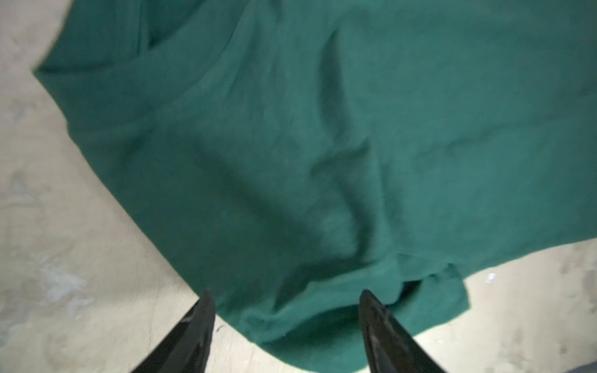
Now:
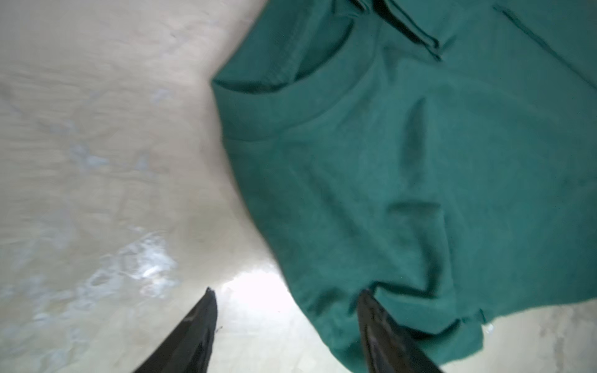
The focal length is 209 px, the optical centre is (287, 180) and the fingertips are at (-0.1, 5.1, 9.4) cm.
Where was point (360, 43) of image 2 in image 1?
out of view
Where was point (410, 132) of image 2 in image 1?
[325, 74]
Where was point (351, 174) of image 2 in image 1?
[257, 141]
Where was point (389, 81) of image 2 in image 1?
[277, 20]
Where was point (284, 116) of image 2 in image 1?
[148, 92]
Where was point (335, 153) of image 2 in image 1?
[231, 121]
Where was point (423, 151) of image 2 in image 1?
[341, 93]
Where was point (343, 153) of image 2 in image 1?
[242, 119]
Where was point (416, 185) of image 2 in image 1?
[343, 135]
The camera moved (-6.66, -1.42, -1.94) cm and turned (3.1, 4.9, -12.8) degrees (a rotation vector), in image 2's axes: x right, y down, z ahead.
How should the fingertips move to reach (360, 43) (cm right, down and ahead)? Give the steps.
Match in image 1: out of view, so can't triangulate
Depth by eye ≈ 14.1 cm
Right of the camera ≈ 5.0 cm
Down from the camera ≈ -8.7 cm
From the fingertips = (right, down, depth) - fingertips = (5.0, -8.7, 14.1) - (-0.1, 5.1, 9.4) = (5.1, -13.8, 4.7) cm
Would closing now pinch that exact spot? no
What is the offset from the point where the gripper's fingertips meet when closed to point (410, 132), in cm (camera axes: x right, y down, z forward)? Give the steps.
Match in image 1: (325, 74)
Lens distortion: small
Without the rotation = (325, 74) rotated by (-3.1, -4.9, 12.8) degrees = (327, 98)
Disparity in x = 327 - 410 = -83 px
Pixels from centre = 327 - 287 = 40 px
Depth = (focal length · move right - pixels from centre · move ahead) / disparity = (209 · (-6.66) - 40 · (-1.94)) / (-83) = (-1391.94 - (-77.6)) / (-83) = -1314.34 / (-83) = 15.8 cm
Right of the camera ≈ 9.4 cm
Down from the camera ≈ -3.4 cm
From the fingertips = (right, down, depth) - fingertips = (9.4, -3.4, 15.8) - (-0.1, 5.1, 9.4) = (9.5, -8.5, 6.4) cm
Would closing now pinch that exact spot? no
